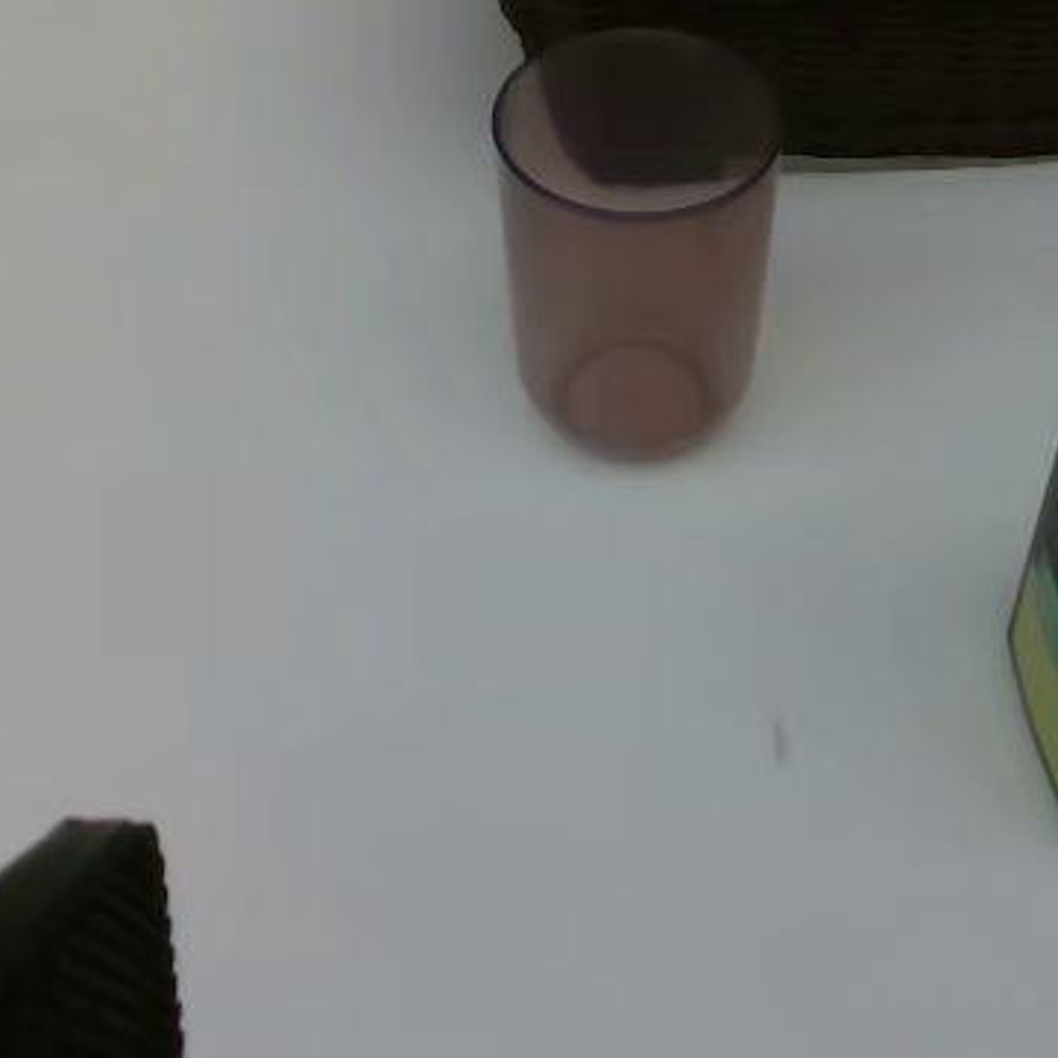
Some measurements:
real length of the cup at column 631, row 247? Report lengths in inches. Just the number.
4.3
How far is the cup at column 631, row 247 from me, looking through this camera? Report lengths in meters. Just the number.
0.404
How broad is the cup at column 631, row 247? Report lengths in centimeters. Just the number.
6.4
